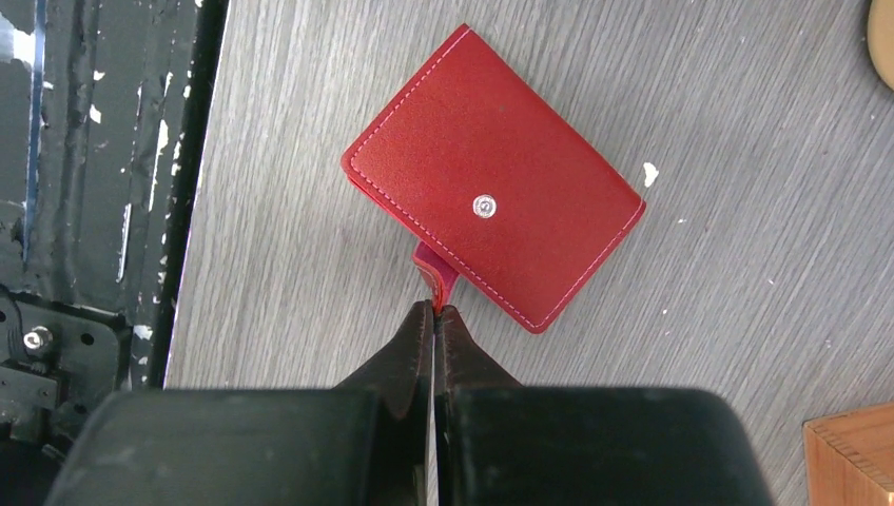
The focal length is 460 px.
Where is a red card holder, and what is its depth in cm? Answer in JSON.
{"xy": [470, 160], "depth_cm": 17.2}
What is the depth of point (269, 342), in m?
0.224
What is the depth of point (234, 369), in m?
0.229
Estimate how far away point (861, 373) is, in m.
0.228
